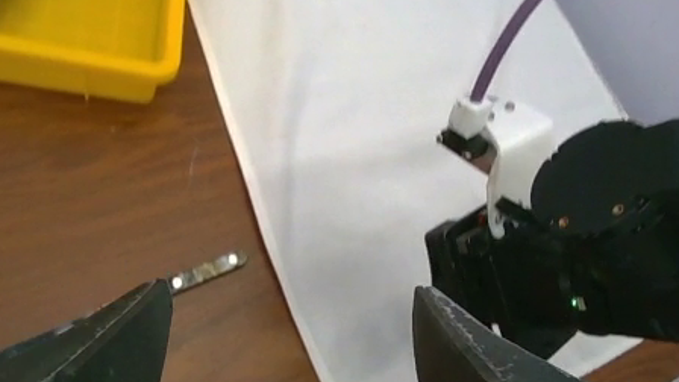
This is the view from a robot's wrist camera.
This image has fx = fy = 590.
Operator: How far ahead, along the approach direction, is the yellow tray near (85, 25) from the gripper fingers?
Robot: 14 in
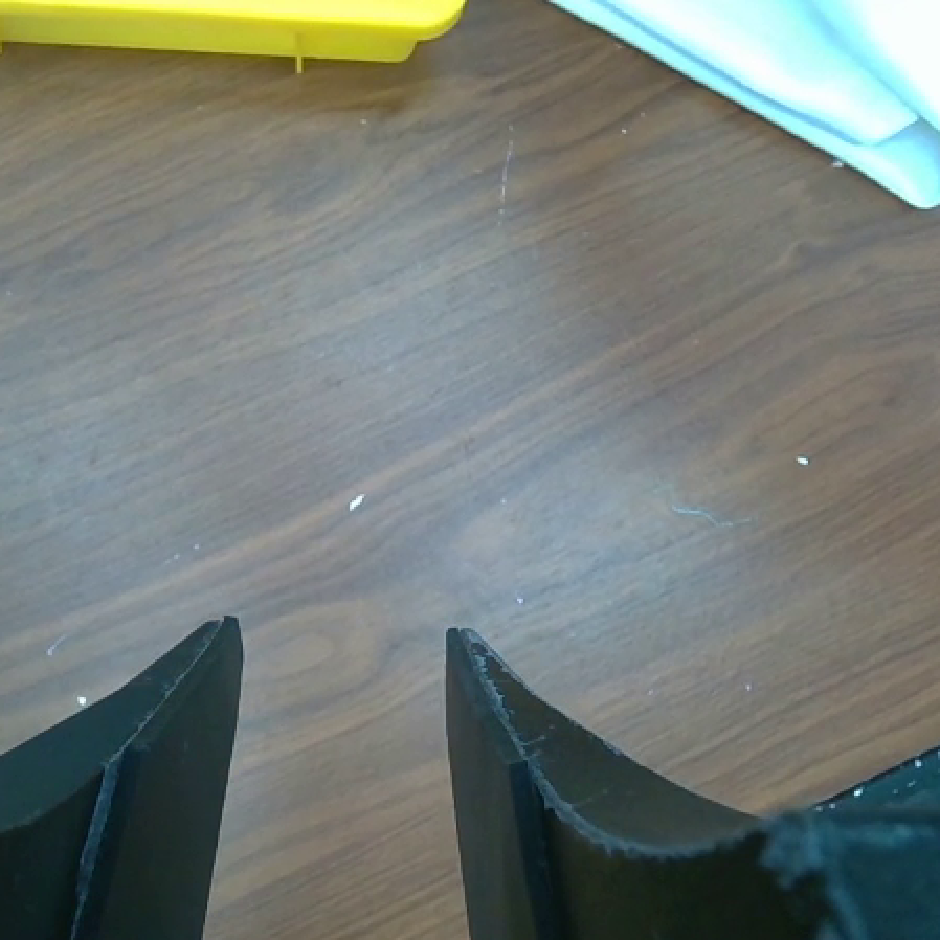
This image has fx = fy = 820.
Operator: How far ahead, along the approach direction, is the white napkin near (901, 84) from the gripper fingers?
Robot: 12 in
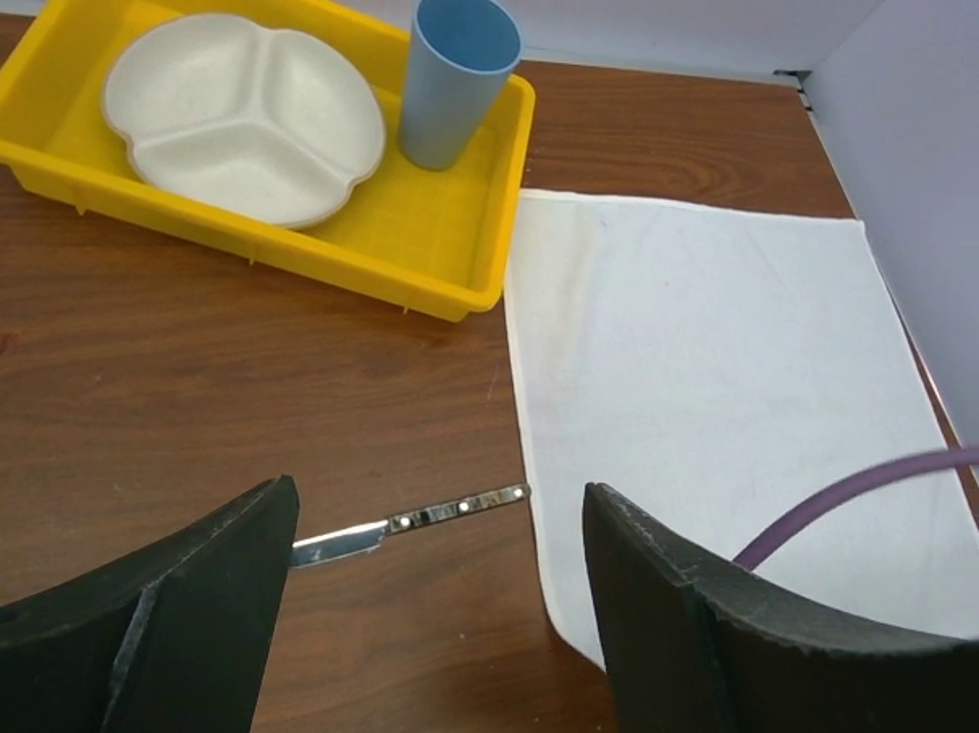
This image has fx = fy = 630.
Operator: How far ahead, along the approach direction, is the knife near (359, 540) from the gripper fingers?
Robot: 5 in
